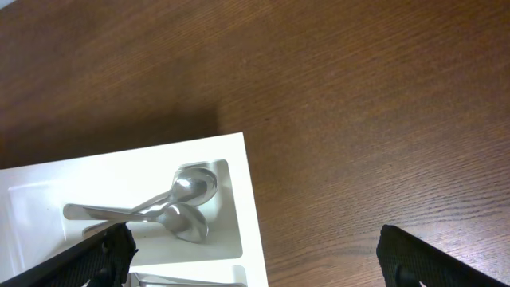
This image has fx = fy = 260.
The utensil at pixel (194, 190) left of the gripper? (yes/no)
yes
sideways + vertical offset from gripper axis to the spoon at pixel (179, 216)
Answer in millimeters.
left 79 mm, down 116 mm
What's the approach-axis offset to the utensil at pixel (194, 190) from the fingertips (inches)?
6.1 in
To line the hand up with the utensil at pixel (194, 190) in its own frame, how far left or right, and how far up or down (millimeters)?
left 63 mm, down 87 mm
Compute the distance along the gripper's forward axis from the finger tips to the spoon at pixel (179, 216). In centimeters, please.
14.7 cm
